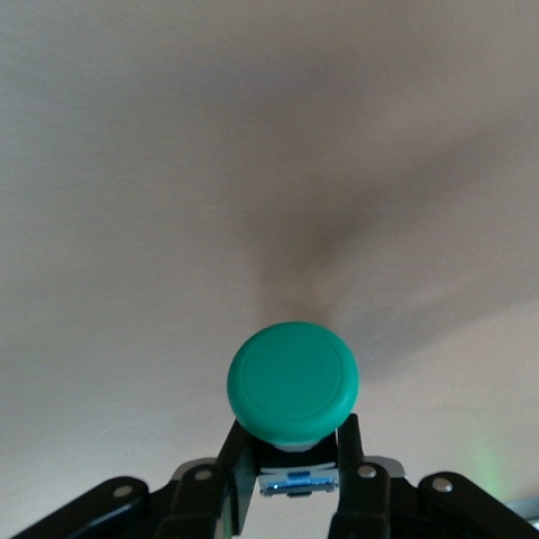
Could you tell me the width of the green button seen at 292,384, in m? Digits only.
0.037
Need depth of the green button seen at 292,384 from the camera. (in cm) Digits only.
12.0
